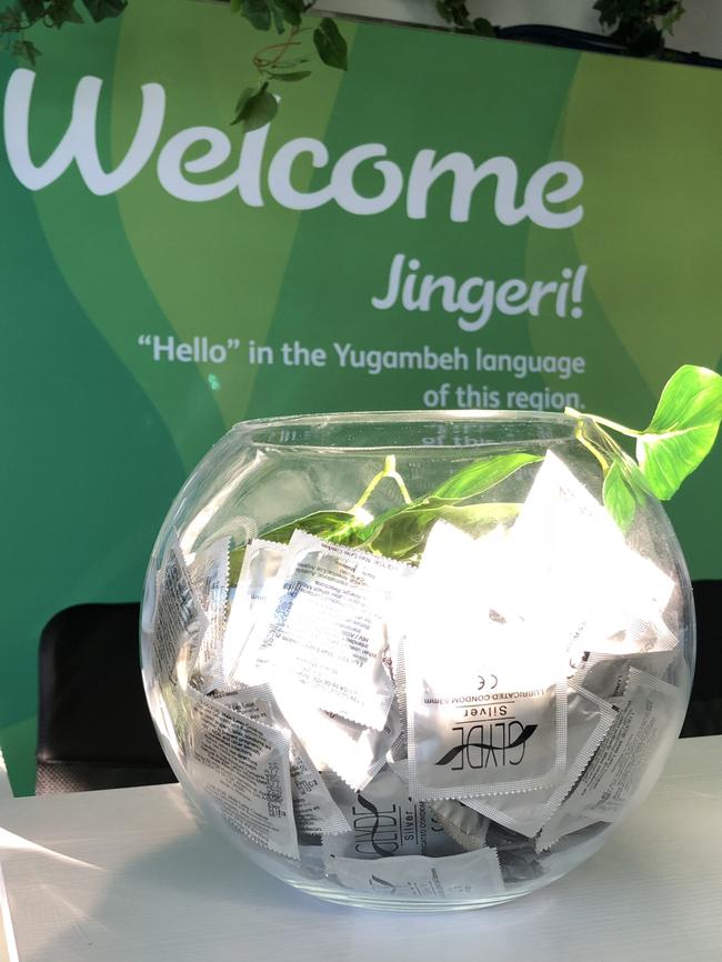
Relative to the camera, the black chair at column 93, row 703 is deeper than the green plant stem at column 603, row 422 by 66.3 cm.
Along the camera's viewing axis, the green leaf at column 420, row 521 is 54.2 cm out.
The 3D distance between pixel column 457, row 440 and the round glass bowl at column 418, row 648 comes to 8.4 cm.
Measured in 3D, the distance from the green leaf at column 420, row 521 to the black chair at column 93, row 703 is 78.8 cm.
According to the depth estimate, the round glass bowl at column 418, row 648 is 51.9 cm from the camera.
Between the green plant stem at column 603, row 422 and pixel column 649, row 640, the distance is 9.8 cm.
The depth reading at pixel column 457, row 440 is 56.0 cm.
